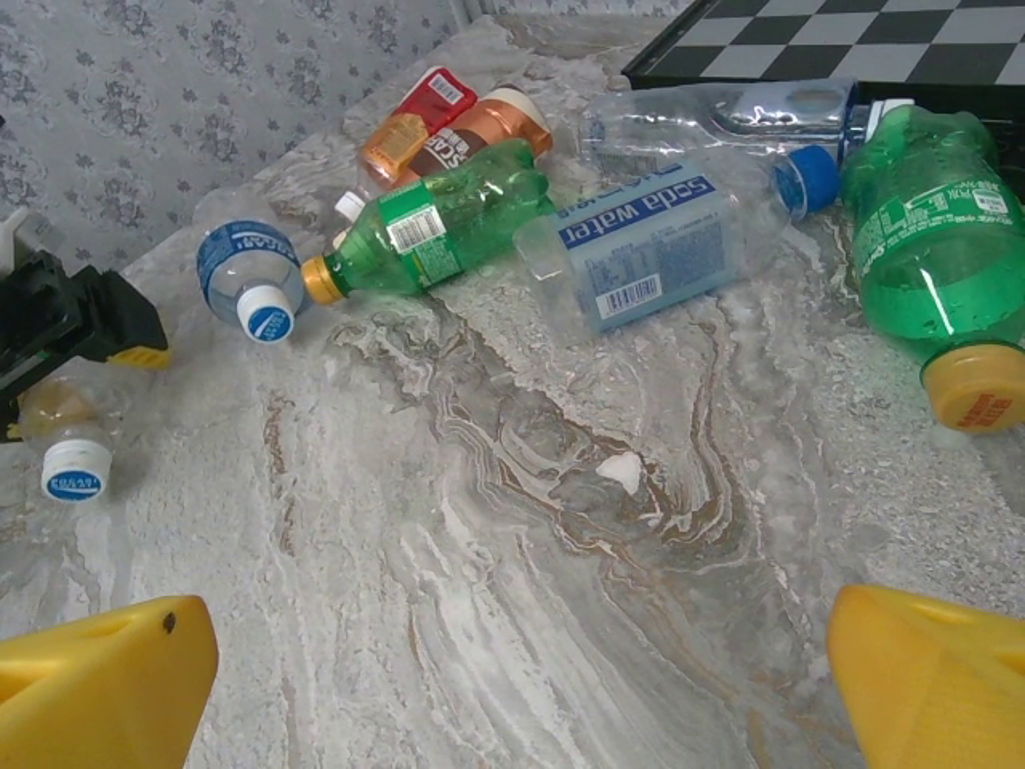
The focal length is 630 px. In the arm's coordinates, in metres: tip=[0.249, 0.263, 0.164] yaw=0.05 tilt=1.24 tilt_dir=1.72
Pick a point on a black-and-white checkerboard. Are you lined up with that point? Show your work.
Black-and-white checkerboard: at (884, 40)
Spot straight below the gripper: below the image
Gap right in the image ~ 0.202 m
Gap up in the image ~ 0.351 m
Image right, in the arm's axes = (cos(yaw), sin(yaw)) = (cos(0.05), sin(0.05)) = (0.999, 0.050)
Image up, in the arm's axes = (-sin(yaw), cos(yaw)) = (-0.050, 0.999)
Move = gap right * image right + gap up * image up = 0.202 * (0.999, 0.050) + 0.351 * (-0.050, 0.999) = (0.184, 0.361) m
Goal = tip + move = (0.249, 0.263) + (0.184, 0.361) = (0.433, 0.624) m
Length of the move = sqrt(0.184**2 + 0.361**2) = 0.405 m
Lined up (within 0.02 m)? 0.405 >= 0.02, so no
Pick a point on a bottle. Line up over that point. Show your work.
Bottle: at (937, 217)
Spot straight below the gripper: below the image
Gap right in the image ~ 0.145 m
Gap up in the image ~ 0.167 m
Image right, in the arm's axes = (cos(yaw), sin(yaw)) = (cos(0.05), sin(0.05)) = (0.999, 0.050)
Image up, in the arm's axes = (-sin(yaw), cos(yaw)) = (-0.050, 0.999)
Move = gap right * image right + gap up * image up = 0.145 * (0.999, 0.050) + 0.167 * (-0.050, 0.999) = (0.137, 0.174) m
Goal = tip + move = (0.249, 0.263) + (0.137, 0.174) = (0.386, 0.437) m
Length of the move = sqrt(0.137**2 + 0.174**2) = 0.221 m
Lined up before moving (within 0.02 m)? 0.221 >= 0.02, so no
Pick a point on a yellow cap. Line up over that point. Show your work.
Yellow cap: at (972, 383)
Spot straight below the gripper: below the image
Gap right in the image ~ 0.130 m
Gap up in the image ~ 0.105 m
Image right, in the arm's axes = (cos(yaw), sin(yaw)) = (cos(0.05), sin(0.05)) = (0.999, 0.050)
Image up, in the arm's axes = (-sin(yaw), cos(yaw)) = (-0.050, 0.999)
Move = gap right * image right + gap up * image up = 0.130 * (0.999, 0.050) + 0.105 * (-0.050, 0.999) = (0.125, 0.111) m
Goal = tip + move = (0.249, 0.263) + (0.125, 0.111) = (0.374, 0.374) m
Length of the move = sqrt(0.125**2 + 0.111**2) = 0.167 m
Lined up before moving (within 0.02 m)? 0.167 >= 0.02, so no
